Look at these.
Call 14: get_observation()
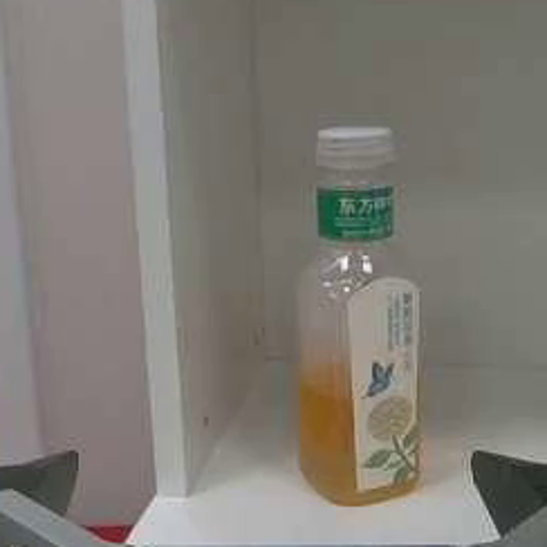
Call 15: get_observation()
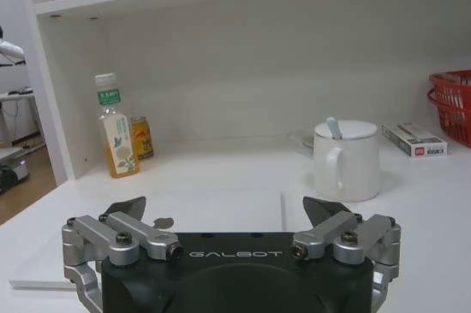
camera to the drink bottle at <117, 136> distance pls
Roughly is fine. 65 centimeters.
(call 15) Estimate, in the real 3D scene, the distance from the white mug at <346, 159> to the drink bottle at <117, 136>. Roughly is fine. 41 centimeters.
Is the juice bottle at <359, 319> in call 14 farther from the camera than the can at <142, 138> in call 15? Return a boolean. False
